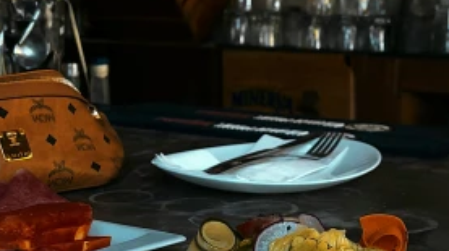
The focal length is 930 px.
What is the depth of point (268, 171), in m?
1.38
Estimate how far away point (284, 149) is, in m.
1.47
